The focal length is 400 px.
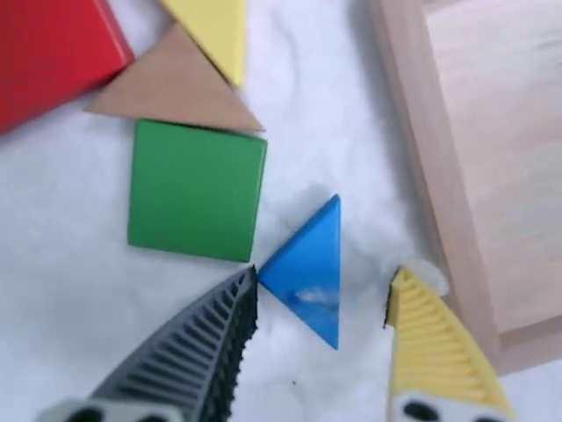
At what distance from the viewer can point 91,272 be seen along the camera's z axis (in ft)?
0.41

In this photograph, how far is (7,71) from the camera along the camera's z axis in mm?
102

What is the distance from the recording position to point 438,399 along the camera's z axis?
3.02 inches

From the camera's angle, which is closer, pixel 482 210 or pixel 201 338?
pixel 201 338

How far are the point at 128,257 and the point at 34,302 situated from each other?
0.04 m

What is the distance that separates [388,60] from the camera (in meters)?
0.11

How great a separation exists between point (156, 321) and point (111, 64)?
7.8cm

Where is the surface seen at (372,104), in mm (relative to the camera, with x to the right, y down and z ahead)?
(26, -31, 113)

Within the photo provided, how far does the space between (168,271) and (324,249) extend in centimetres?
5.0

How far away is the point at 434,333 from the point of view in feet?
0.31

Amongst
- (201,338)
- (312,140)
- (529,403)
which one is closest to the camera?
(201,338)

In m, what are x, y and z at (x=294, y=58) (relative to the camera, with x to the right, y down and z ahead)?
(0.004, -0.042, 0.110)

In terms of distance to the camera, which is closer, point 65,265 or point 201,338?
point 201,338

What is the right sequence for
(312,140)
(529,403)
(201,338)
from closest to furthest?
1. (201,338)
2. (312,140)
3. (529,403)

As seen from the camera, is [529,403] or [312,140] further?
[529,403]

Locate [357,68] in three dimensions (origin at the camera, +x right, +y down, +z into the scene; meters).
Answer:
(0.021, -0.040, 0.111)

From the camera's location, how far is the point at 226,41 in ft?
0.33

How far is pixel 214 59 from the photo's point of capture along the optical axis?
10.2 centimetres

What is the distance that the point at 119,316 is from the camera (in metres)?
0.13

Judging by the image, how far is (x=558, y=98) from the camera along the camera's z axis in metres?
0.11

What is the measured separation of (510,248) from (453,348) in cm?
4.8

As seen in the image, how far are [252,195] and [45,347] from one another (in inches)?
3.52

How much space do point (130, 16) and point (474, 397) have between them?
0.402 feet
